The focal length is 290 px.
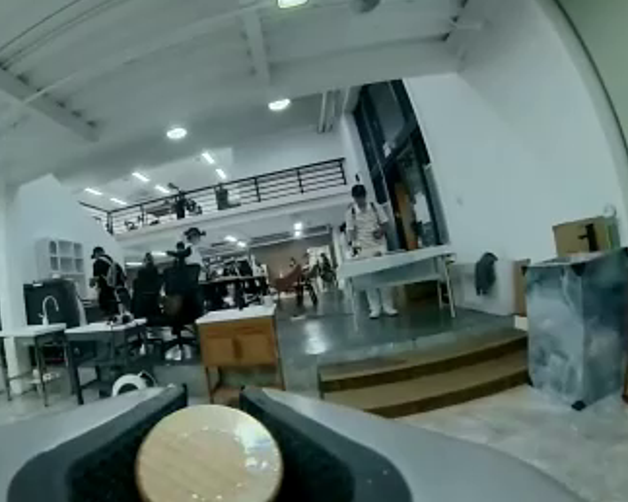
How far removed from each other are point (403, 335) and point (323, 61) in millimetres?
2625

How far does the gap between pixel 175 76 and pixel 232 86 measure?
544mm

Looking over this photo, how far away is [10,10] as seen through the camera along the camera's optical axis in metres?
0.812

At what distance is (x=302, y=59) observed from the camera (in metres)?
2.496

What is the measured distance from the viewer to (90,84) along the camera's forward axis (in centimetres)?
179.5

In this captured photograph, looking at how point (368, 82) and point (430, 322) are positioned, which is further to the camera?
point (430, 322)

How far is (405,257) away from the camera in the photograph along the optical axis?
314.6 centimetres

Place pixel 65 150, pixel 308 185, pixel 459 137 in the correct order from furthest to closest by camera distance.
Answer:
1. pixel 308 185
2. pixel 459 137
3. pixel 65 150

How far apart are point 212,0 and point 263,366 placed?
113.19 inches

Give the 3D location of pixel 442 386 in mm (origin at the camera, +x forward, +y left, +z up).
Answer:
(2009, -930, -919)

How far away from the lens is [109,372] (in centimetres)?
231.3

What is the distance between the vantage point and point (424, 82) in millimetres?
3415

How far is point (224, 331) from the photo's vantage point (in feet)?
6.924

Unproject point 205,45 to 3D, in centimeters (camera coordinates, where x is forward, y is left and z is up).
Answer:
(193.7, 76.7, 166.8)

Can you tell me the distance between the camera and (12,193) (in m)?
2.359

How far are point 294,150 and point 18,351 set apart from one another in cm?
540.0

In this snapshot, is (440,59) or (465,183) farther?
(465,183)

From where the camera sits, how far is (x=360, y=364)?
2.417 m

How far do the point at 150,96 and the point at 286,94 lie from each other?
1326mm

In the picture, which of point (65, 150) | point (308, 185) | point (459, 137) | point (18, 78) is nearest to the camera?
point (18, 78)

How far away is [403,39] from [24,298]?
16.951 ft

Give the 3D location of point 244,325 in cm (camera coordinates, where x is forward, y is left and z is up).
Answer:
(212.8, 50.3, -56.9)
